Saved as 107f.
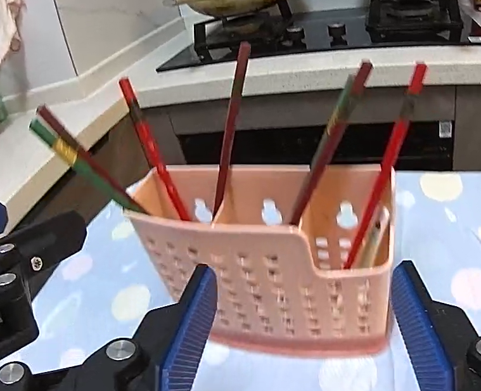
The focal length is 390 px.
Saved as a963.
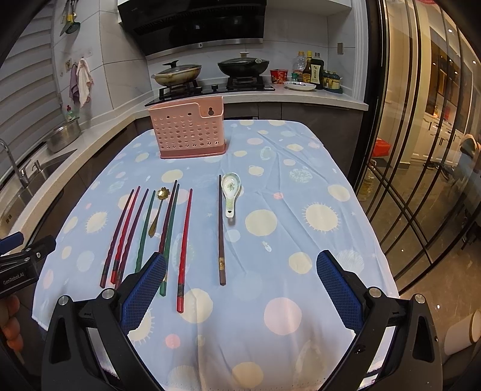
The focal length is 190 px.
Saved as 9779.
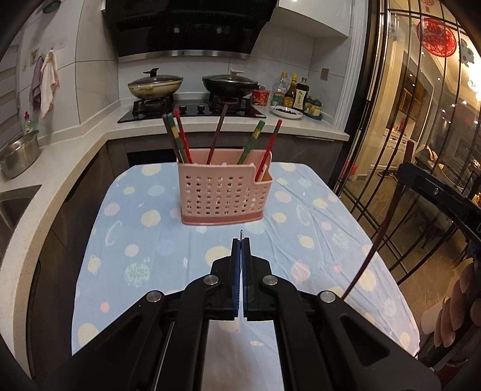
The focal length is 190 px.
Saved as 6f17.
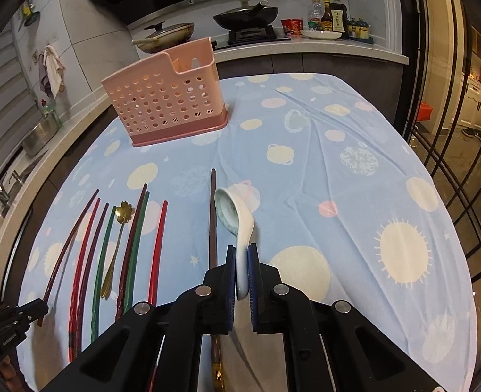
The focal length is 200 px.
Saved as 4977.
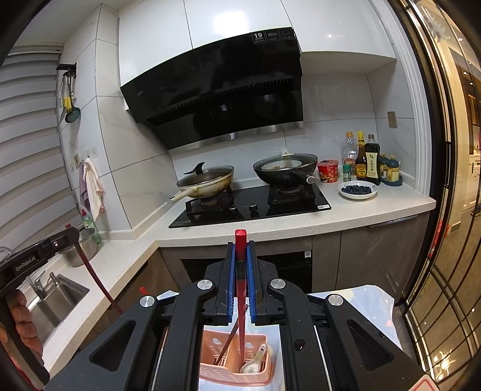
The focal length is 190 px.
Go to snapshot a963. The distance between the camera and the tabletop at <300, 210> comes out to 31.6 cm.
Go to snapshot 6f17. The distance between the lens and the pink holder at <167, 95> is 25.7 cm.
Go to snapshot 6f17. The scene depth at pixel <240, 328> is 12.2 cm.
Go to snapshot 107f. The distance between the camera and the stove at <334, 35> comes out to 77.0 cm.
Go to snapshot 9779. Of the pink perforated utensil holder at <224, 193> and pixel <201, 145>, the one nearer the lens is the pink perforated utensil holder at <224, 193>.
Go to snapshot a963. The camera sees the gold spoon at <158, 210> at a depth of 33.1 cm.
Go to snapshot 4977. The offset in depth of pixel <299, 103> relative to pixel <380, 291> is 51.6 cm.
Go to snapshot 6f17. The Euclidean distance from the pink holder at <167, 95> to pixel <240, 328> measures 30.2 cm.
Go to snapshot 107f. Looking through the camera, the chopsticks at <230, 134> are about 28.0 cm away.
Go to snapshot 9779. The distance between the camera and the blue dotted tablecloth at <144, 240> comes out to 32.7 cm.
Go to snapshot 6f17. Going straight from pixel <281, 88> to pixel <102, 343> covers 45.9 cm.
